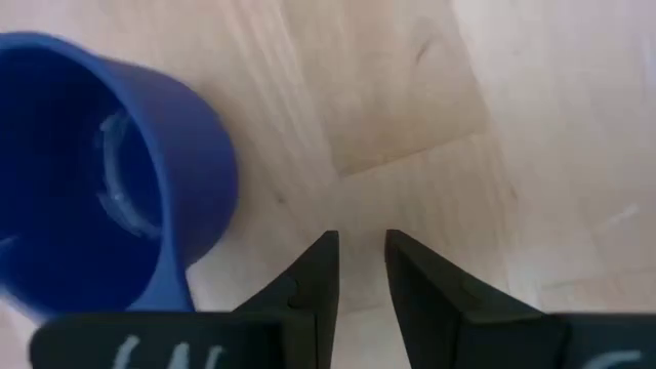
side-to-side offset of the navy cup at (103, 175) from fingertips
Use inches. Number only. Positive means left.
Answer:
+3.6
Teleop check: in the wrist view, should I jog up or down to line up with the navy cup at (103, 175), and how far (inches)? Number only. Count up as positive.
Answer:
+0.7
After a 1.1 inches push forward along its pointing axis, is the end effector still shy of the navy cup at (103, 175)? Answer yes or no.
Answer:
No
